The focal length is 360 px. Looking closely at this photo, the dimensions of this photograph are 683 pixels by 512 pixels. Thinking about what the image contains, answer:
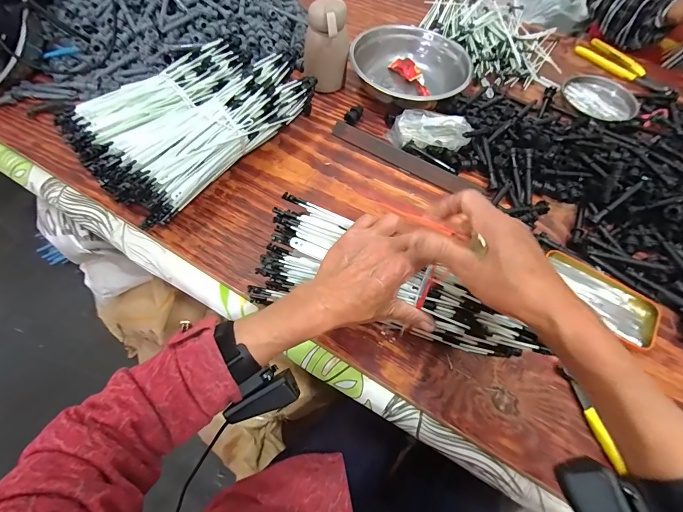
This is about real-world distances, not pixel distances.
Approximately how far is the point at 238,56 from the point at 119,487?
2.031 ft

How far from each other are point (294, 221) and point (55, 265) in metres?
1.364

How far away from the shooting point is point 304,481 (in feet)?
1.737

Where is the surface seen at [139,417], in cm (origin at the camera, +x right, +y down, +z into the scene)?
(-16.4, 13.0, 29.0)

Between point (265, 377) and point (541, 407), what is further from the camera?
point (541, 407)

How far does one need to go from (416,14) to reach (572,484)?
1003 mm

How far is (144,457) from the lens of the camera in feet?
0.968

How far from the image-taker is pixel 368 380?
17.73 inches

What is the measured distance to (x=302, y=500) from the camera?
0.514m

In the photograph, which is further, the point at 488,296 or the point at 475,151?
the point at 475,151

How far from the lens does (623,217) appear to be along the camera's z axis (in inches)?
22.74

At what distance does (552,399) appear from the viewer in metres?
0.442

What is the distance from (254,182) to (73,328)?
1227 mm

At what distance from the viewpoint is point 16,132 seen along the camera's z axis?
58.3 cm

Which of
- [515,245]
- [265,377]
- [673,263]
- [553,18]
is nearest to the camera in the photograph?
[515,245]

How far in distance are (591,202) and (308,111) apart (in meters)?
0.493

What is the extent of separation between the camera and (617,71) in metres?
0.808

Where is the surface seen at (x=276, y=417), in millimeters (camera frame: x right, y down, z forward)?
(-146, 353, 807)

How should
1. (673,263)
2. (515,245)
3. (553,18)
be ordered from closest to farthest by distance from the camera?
(515,245)
(673,263)
(553,18)

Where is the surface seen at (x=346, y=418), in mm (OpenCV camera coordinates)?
(5, 270, 621)

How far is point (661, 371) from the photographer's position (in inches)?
18.54

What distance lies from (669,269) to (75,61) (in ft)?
3.459

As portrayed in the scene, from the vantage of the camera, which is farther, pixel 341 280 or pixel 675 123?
pixel 675 123
